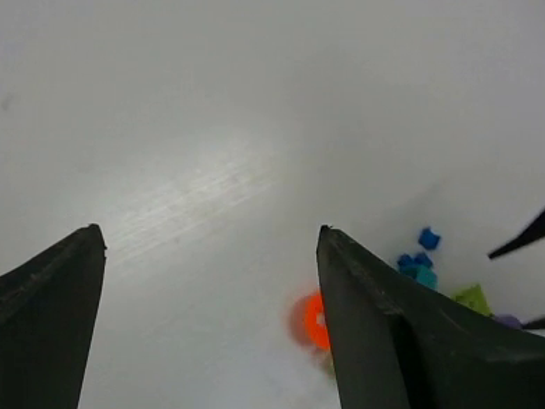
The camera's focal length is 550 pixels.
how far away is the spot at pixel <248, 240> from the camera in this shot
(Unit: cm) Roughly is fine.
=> around 45 centimetres
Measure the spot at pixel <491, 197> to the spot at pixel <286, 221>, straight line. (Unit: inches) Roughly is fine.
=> around 10 inches
